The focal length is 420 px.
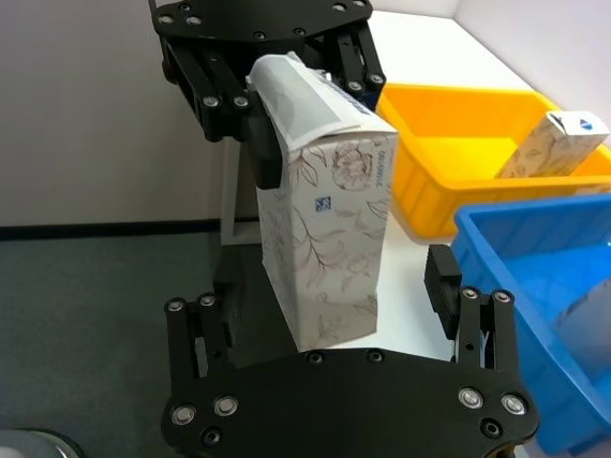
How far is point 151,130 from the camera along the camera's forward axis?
96.9cm

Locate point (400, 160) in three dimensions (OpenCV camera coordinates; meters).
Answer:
(0.097, -0.070, 0.427)

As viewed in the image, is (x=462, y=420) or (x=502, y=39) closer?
(x=462, y=420)

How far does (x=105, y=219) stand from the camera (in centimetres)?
114.9

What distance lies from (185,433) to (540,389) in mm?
265

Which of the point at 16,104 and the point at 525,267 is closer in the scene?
the point at 525,267

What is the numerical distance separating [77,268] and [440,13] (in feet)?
3.502

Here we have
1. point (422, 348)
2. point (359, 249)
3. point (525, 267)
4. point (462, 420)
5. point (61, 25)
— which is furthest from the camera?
point (61, 25)

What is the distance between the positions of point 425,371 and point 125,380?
36.77 inches

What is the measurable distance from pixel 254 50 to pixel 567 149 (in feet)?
1.226

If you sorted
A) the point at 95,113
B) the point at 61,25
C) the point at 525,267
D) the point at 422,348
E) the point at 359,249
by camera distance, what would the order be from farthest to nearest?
the point at 95,113, the point at 61,25, the point at 525,267, the point at 422,348, the point at 359,249

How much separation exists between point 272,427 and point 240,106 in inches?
4.13

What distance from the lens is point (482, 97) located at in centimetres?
52.3

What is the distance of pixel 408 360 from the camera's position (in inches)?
4.84

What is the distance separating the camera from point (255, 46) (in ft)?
0.548

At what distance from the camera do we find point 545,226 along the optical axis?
1.262 ft

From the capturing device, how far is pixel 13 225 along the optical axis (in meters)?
1.102

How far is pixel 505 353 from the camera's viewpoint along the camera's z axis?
13.5 cm

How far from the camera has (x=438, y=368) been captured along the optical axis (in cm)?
12.0

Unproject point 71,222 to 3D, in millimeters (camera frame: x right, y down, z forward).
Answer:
(-622, -18, 1134)

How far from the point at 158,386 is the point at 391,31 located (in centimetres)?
87.6

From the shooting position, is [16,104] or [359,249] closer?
[359,249]

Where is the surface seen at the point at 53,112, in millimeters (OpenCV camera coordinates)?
(-531, -247, 891)
